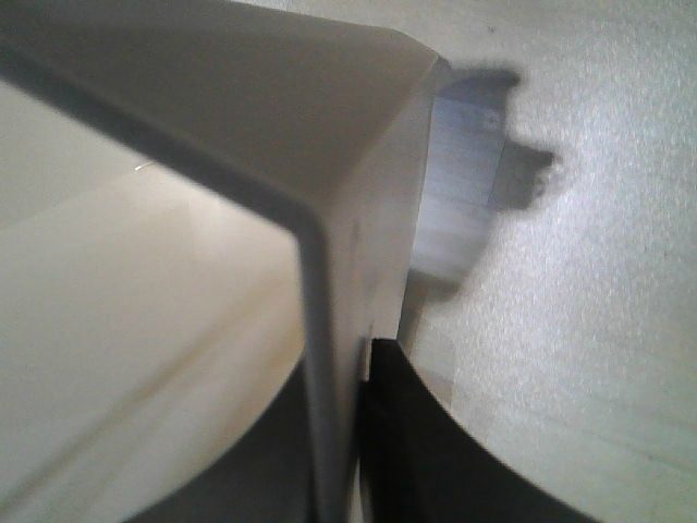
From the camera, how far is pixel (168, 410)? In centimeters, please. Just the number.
22.6
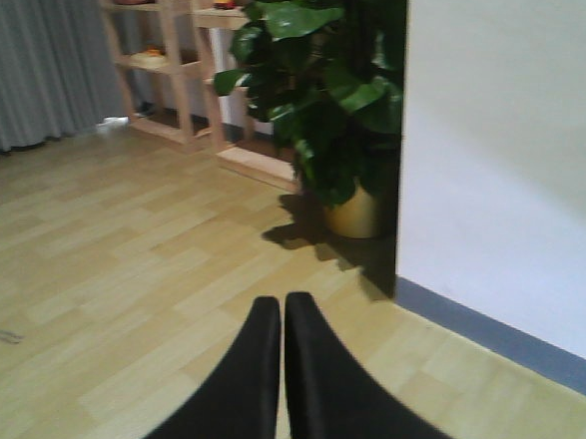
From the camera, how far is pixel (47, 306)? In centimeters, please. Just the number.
169.1
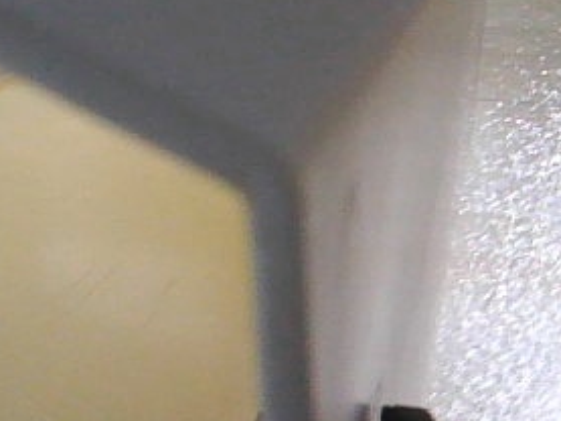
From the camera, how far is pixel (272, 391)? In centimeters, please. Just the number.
7.6
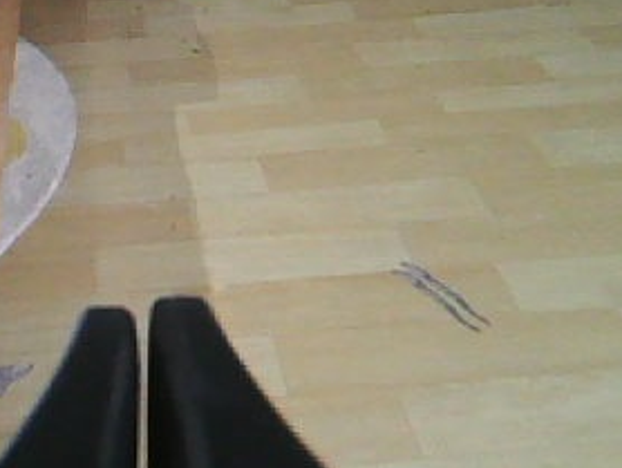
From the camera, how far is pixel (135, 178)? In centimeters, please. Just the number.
196.3
